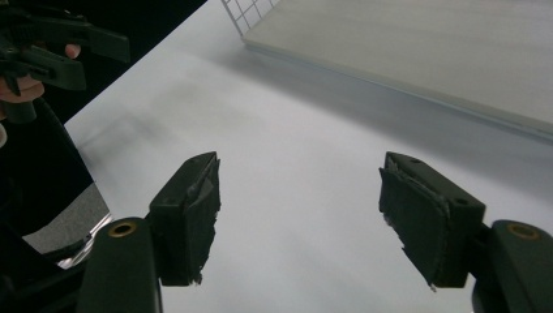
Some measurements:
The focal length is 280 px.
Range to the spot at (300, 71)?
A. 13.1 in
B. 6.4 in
A

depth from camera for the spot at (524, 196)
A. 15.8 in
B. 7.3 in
B

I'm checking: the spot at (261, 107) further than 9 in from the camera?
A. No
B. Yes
B

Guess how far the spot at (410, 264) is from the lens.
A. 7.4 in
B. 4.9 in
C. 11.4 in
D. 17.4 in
A

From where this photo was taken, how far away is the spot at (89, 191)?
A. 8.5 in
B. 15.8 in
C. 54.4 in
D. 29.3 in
C

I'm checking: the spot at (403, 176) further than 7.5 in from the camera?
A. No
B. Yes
A

